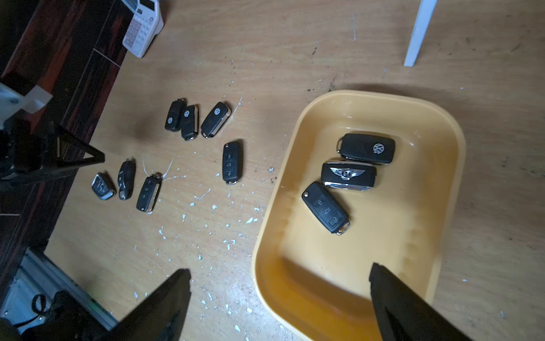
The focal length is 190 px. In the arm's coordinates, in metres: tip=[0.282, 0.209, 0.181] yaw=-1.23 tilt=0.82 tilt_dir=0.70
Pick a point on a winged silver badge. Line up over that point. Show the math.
Winged silver badge: pixel (347, 173)
Going straight down, the gripper lands at: (323, 248)
Gap right in the picture ≈ 0.038 m
Gap up in the picture ≈ 0.087 m
Picture right, in the arm's axes = (cos(yaw), sin(yaw)) = (cos(-1.23), sin(-1.23)) = (0.334, -0.942)
Picture up, in the arm's axes = (-sin(yaw), cos(yaw)) = (0.942, 0.334)
Move = gap right × picture right + gap up × picture up = 0.038 × (0.334, -0.942) + 0.087 × (0.942, 0.334) = (0.095, -0.007) m
New position = tip + move = (0.282, 0.209) + (0.095, -0.007) = (0.377, 0.202) m
Distance to move = √(0.095² + (-0.007)²) = 0.095 m
Already lined up (within 0.02 m)? 0.095 ≥ 0.02, so no
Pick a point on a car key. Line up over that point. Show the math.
Car key: pixel (318, 199)
Going straight down, the gripper lands at: (323, 248)
Gap right in the picture ≈ 0.000 m
Gap up in the picture ≈ 0.057 m
Picture right, in the arm's axes = (cos(yaw), sin(yaw)) = (cos(-1.23), sin(-1.23)) = (0.334, -0.942)
Picture up, in the arm's axes = (-sin(yaw), cos(yaw)) = (0.942, 0.334)
Move = gap right × picture right + gap up × picture up = 0.000 × (0.334, -0.942) + 0.057 × (0.942, 0.334) = (0.054, 0.019) m
New position = tip + move = (0.282, 0.209) + (0.054, 0.019) = (0.336, 0.228) m
Distance to move = √(0.054² + 0.019²) = 0.057 m
Already lined up (within 0.02 m)? 0.057 ≥ 0.02, so no
